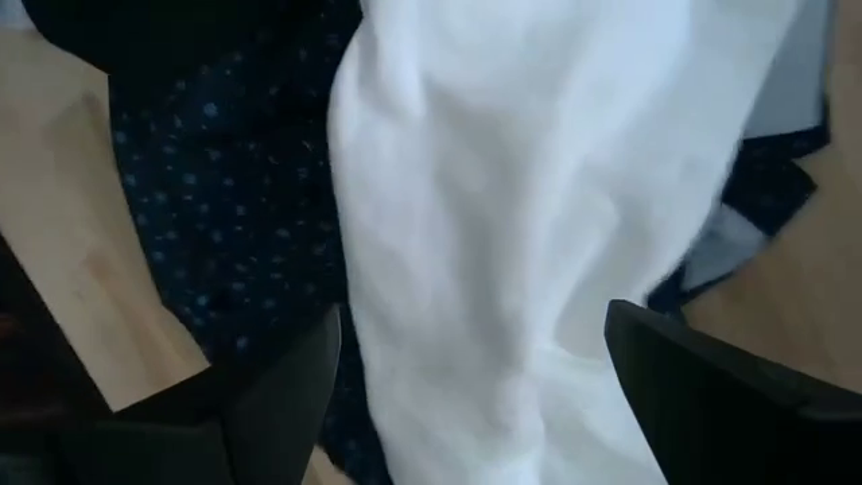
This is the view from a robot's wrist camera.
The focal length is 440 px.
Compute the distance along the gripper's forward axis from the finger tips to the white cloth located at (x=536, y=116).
3.1 in
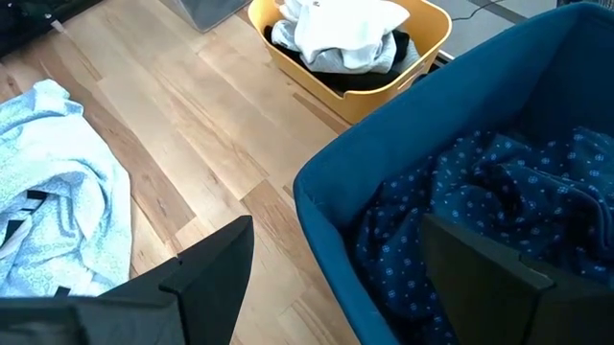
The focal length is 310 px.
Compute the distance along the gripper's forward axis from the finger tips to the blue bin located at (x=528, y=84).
8.0 in
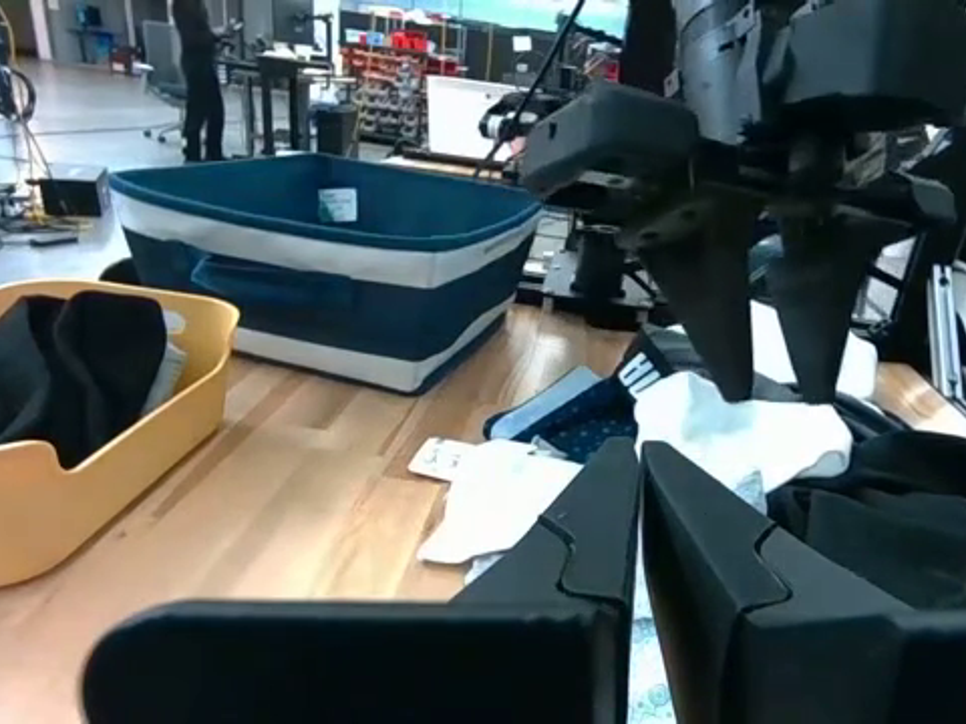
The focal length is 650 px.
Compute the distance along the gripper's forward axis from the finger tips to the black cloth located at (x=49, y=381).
8.3 in
